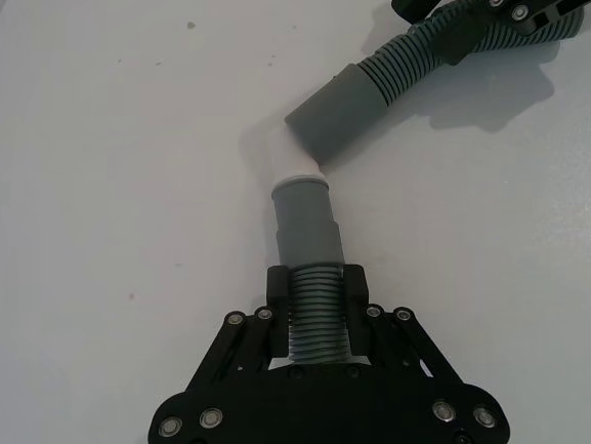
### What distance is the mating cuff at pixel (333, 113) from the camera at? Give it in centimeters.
19.1 centimeters

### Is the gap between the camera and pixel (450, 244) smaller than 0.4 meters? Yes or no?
Yes

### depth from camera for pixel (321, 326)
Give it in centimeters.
15.6 centimeters

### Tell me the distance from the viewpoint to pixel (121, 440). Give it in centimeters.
21.0 centimeters

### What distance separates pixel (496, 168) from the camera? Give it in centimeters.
18.4 centimeters

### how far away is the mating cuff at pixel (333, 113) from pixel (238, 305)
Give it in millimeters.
108 millimeters

